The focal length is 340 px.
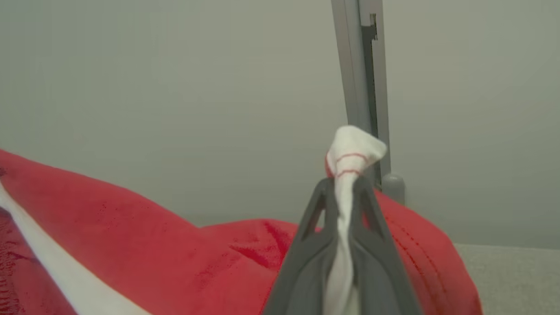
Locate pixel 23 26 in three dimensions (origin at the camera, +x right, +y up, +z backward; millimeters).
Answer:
(-490, 253, -720)

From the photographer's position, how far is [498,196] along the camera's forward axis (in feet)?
1.76

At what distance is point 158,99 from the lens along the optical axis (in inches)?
27.64

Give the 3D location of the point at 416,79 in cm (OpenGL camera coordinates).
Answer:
(20.2, 11.6, -48.1)

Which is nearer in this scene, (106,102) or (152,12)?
(152,12)

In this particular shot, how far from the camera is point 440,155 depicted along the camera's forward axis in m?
0.54

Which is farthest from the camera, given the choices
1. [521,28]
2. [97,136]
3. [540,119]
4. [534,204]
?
[97,136]

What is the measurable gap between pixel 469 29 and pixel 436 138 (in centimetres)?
17.7

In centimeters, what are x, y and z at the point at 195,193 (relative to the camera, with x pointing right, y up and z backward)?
(-19.2, -8.4, -82.4)

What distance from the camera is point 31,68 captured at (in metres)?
0.78

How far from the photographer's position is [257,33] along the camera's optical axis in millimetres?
543

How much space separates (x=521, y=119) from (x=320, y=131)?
0.32 m

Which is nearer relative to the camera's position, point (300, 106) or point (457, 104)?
point (457, 104)

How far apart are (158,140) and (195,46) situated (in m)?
0.25

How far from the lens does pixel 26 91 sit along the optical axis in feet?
2.74

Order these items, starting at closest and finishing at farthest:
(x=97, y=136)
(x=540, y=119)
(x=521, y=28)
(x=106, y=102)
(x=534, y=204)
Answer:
(x=521, y=28) → (x=540, y=119) → (x=534, y=204) → (x=106, y=102) → (x=97, y=136)

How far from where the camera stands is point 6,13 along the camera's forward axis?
2.353 ft

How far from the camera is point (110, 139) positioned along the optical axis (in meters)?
0.83

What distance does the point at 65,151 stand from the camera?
0.92m

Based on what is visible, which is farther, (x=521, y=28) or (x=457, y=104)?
(x=457, y=104)

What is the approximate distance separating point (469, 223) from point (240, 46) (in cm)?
50.6

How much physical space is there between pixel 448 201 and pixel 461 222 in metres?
0.05

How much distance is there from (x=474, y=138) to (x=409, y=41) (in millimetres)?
188
